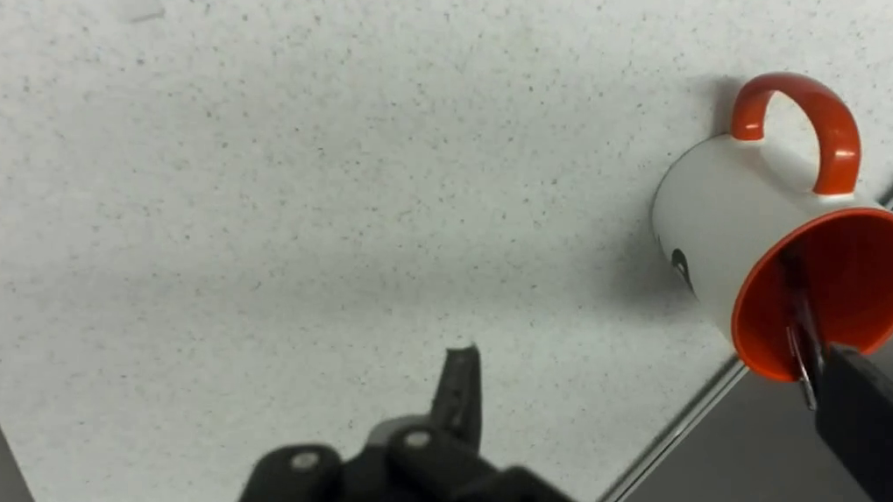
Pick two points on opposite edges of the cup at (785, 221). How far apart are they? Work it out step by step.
Real size ≈ 12.1 cm
Edges: (723, 135), (876, 348)
Size in the image = √((876 - 723)² + (348 - 135)²) = 262 px
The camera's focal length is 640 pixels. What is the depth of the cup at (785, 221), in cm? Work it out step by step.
Depth = focal length · real size / size in the image = 640 · 12.1 / 262 = 29.6 cm
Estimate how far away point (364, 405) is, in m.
0.38
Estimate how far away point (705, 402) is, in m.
0.41
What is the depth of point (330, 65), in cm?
27.9
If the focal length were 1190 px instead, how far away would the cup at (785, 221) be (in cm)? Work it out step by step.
Depth = focal length · real size / size in the image = 1190 · 12.1 / 262 = 55.0 cm
